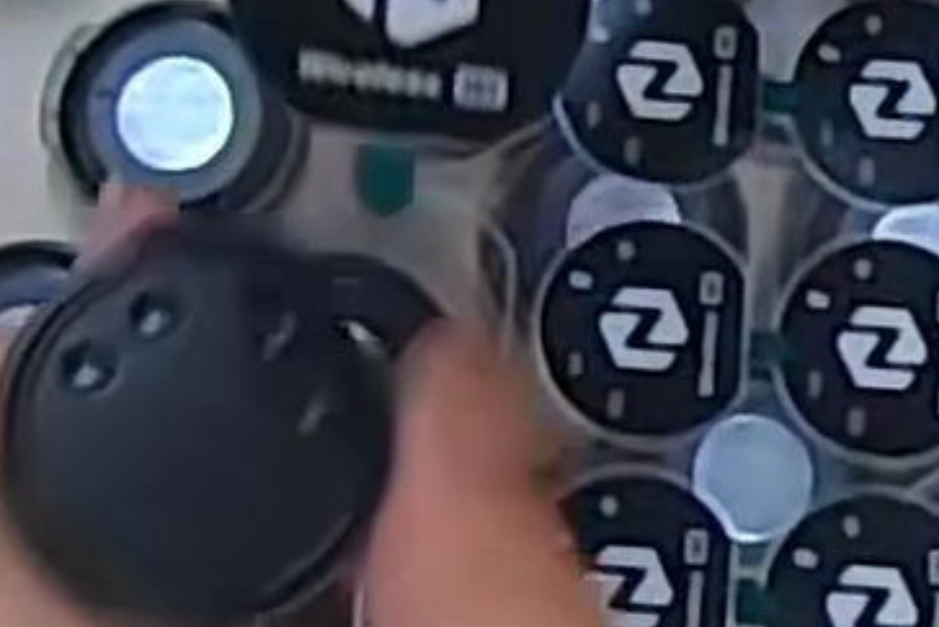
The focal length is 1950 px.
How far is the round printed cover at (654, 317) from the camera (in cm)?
22.2
